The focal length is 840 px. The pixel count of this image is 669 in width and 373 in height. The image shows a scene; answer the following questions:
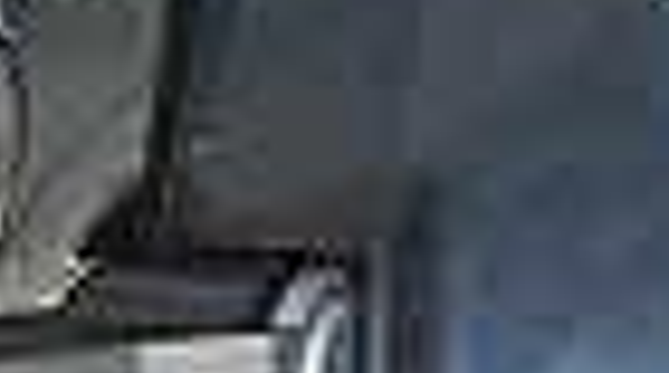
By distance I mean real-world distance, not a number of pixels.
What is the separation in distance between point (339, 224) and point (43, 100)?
255 millimetres

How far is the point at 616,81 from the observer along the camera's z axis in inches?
17.35

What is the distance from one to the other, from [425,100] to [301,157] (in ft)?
0.335

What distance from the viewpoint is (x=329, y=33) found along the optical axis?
1.863 feet

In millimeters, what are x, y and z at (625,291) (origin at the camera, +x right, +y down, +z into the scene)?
(148, 53, 420)

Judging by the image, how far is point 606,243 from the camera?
0.428 meters

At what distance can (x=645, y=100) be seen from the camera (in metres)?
0.432

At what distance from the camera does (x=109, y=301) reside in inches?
17.99

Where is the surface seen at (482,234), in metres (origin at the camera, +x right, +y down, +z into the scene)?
(0.082, 0.026, 0.458)

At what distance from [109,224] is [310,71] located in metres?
0.169

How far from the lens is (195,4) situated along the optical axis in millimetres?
609

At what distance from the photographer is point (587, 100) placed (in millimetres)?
445

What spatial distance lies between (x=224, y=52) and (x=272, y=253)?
0.159 metres

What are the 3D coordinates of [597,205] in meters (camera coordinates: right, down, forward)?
(0.138, 0.010, 0.433)

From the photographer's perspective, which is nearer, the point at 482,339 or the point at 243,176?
the point at 482,339

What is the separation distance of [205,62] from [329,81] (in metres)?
0.106

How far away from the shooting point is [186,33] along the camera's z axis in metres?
0.602

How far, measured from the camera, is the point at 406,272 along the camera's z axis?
1.540ft

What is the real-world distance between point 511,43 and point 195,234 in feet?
0.803
